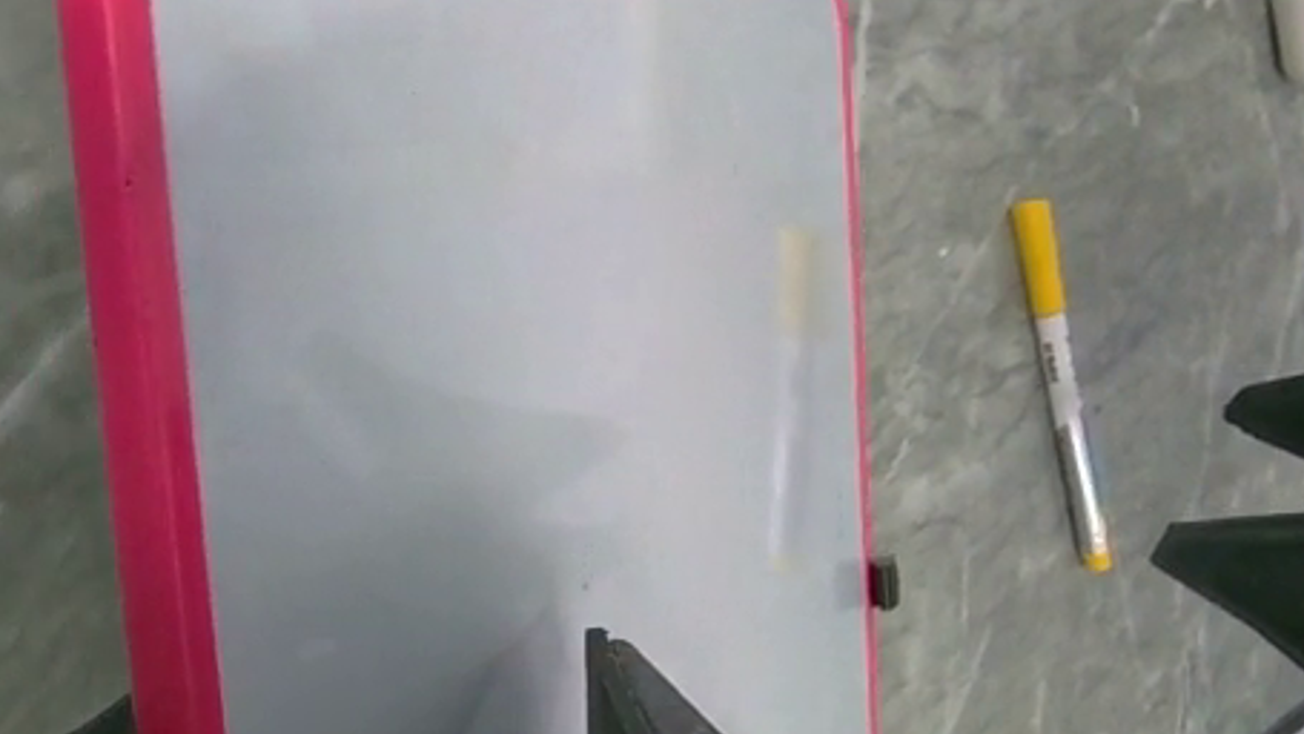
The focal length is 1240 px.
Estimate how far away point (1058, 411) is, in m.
0.450
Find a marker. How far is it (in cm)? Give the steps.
Location: (1036, 227)
Endpoints: (1029, 202), (1100, 571)
Apparent size = √((1100 - 1029)² + (571 - 202)²) = 376 px
Real size ≈ 14.1 cm
Distance = focal length × real size / apparent size = 1240 × 14.1 / 376 = 46.5 cm
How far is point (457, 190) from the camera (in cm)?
14.3
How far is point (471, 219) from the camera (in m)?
0.146
